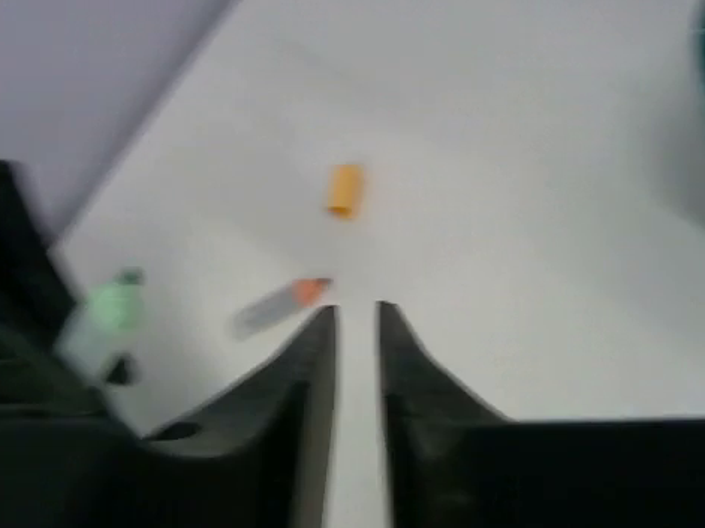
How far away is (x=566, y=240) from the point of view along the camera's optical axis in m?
0.38

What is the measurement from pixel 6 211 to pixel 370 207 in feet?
0.86

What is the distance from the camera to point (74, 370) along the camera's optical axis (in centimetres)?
26.1

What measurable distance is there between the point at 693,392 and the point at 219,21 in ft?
2.02

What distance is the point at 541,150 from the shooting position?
408 millimetres

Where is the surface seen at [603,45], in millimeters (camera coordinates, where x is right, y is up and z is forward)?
(180, 157, 408)

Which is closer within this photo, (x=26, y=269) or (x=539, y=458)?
(x=539, y=458)

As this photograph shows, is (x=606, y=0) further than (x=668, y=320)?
Yes

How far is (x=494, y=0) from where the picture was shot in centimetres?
47.6

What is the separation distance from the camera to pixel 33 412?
10.51 inches

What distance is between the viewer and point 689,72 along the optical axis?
36.9 cm

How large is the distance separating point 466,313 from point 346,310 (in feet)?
0.32

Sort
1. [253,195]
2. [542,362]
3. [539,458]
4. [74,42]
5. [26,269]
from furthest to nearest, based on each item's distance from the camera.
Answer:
1. [74,42]
2. [253,195]
3. [542,362]
4. [26,269]
5. [539,458]

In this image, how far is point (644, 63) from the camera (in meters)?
0.39

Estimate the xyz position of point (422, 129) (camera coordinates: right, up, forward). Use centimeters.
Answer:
(5.7, 10.8, 47.1)

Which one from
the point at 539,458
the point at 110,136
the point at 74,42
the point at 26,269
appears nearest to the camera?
the point at 539,458

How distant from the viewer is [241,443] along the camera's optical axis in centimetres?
6.7

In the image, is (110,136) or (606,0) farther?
(110,136)

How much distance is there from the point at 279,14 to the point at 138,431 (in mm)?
440

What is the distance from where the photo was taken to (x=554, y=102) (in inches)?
16.34

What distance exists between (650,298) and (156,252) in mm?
456

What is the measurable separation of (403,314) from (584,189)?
0.15 meters

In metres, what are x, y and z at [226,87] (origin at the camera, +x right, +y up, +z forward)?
(-0.135, 0.190, 0.633)
